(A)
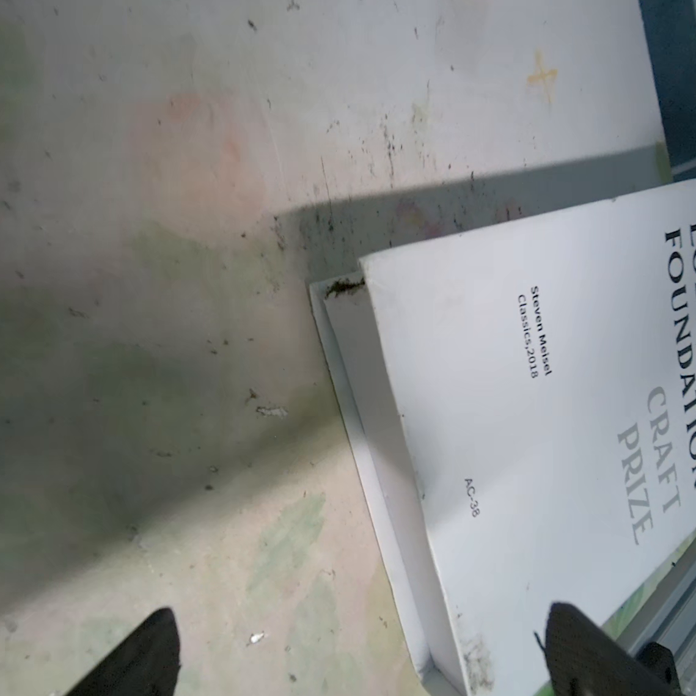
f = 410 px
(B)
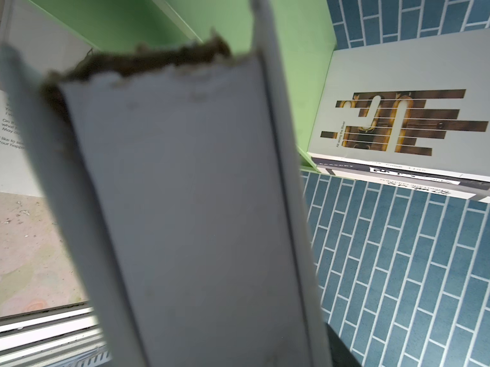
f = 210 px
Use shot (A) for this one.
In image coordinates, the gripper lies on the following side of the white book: left.
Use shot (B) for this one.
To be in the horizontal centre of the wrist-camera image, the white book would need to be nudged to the left.
